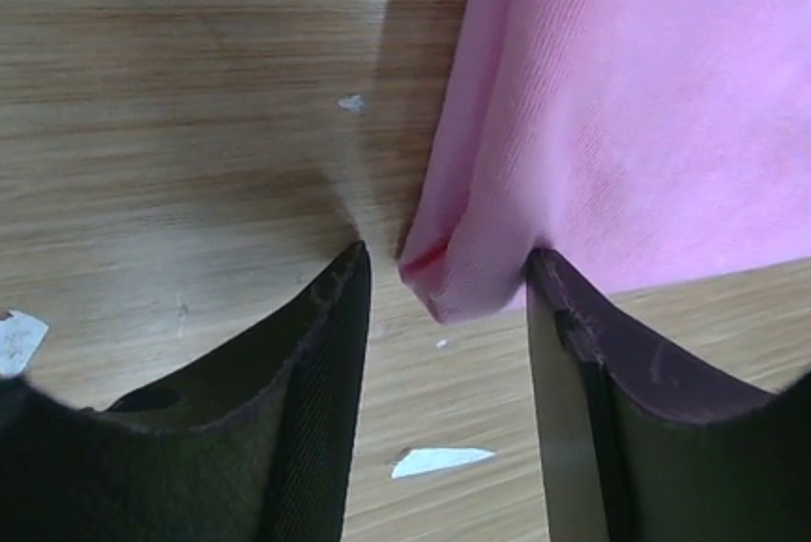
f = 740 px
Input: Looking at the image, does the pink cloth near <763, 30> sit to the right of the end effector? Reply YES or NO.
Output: YES
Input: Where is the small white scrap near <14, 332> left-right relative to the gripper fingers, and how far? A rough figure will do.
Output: Should be 74 mm left.
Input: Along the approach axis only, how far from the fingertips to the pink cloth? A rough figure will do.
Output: 30 mm along the approach axis.
